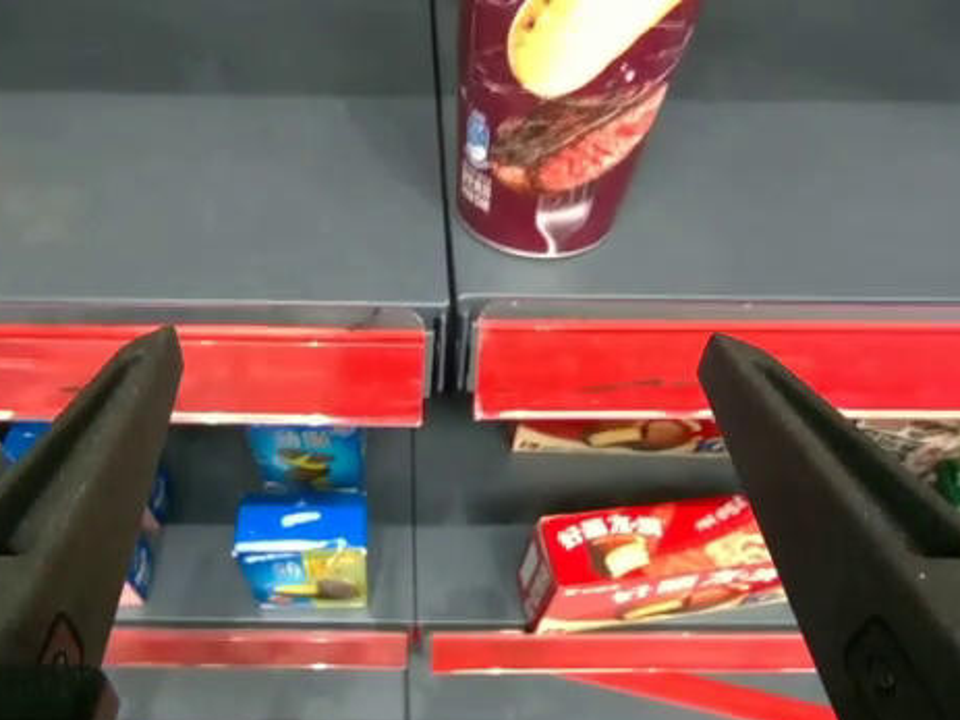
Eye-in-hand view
Would the red strip be cut away before the middle if you cropped the photo bit by bit from its right side? -> yes
Is a small rightward camera yaw a good way to centre the blue box near <301, 530>? -> no
Would shoving the red strip rightward bring it closer to the middle of the picture? -> no
To get rid of the blue box near <301, 530> with a single half-width crop, which side should I cut away, left or right? -> left
